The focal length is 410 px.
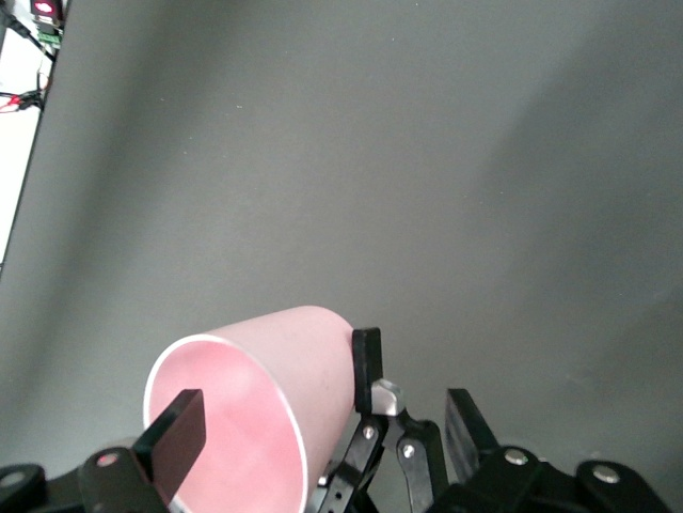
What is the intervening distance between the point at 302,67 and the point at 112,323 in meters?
0.523

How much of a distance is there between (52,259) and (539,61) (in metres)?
0.758

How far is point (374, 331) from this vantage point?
0.205 metres

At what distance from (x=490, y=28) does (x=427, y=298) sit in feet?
1.116

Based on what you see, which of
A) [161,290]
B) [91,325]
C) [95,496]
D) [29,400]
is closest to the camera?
[95,496]

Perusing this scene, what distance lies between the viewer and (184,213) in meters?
0.598

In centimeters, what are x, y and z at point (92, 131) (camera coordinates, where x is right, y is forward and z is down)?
(-35.5, 57.6, -17.7)

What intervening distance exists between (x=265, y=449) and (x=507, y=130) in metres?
0.440

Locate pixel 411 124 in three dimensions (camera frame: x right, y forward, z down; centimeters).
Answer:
(8.2, 50.3, -16.3)

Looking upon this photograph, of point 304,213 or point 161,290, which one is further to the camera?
point 161,290

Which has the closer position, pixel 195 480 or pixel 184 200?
pixel 195 480

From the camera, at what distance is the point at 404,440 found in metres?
0.194

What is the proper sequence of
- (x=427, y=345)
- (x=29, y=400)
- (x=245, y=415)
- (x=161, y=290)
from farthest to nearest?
(x=29, y=400) > (x=161, y=290) > (x=427, y=345) > (x=245, y=415)

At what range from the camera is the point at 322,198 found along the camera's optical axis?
1.822 ft

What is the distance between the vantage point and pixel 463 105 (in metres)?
0.485

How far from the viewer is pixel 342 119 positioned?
51.4 centimetres

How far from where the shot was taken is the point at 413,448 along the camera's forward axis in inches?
7.53

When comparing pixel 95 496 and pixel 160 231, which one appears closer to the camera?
pixel 95 496

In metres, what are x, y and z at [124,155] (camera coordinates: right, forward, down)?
(-0.312, 0.580, -0.145)

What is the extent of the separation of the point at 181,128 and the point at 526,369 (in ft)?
1.935

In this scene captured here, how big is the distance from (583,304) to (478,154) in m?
0.248

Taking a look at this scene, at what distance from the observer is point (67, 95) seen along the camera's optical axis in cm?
56.1

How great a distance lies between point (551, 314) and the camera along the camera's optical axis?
0.560 meters
